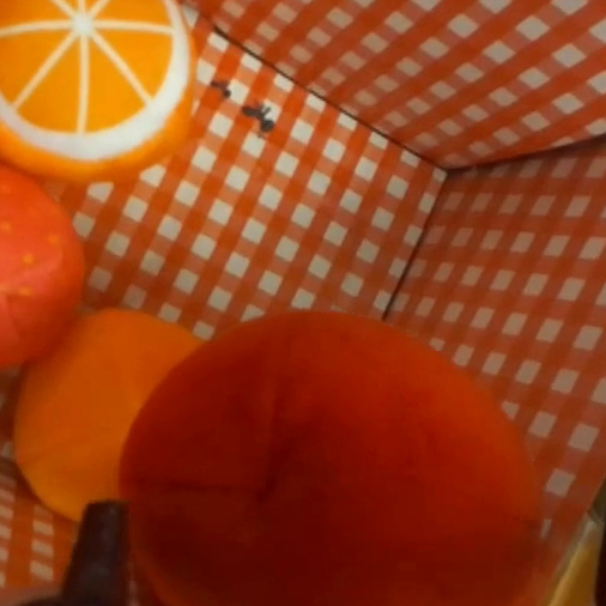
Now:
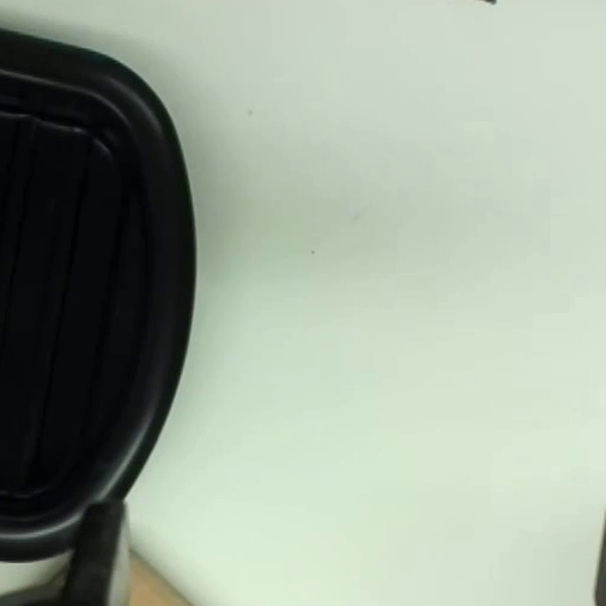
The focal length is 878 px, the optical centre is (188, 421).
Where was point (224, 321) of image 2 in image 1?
out of view
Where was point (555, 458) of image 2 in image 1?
out of view
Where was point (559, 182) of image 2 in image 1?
out of view
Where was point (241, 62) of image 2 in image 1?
out of view
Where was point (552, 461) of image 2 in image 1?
out of view
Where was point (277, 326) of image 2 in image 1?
out of view
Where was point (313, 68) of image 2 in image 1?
out of view
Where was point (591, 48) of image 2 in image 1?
out of view
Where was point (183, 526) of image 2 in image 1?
out of view
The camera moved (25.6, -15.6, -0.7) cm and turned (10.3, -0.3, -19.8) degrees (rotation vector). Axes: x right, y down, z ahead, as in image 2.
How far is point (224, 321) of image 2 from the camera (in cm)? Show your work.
Same point in image 1: out of view, so can't triangulate
Estimated depth ≈ 29.5 cm
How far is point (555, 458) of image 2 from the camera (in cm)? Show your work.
Same point in image 1: out of view, so can't triangulate
Estimated depth ≈ 31.8 cm
